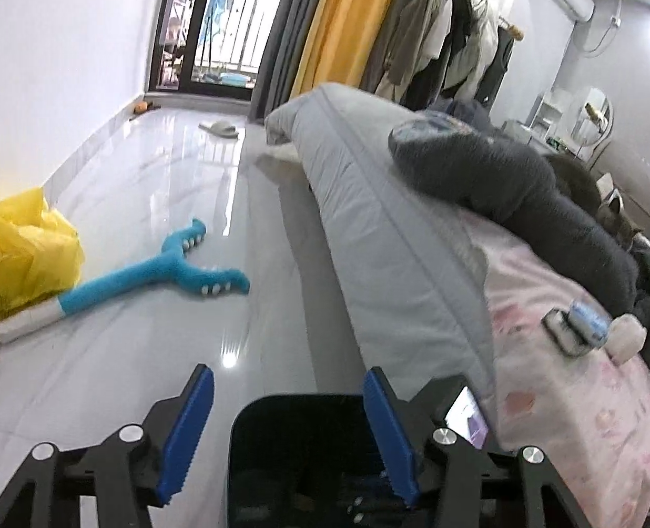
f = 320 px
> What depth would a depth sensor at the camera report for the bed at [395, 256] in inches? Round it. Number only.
19
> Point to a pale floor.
[164, 161]
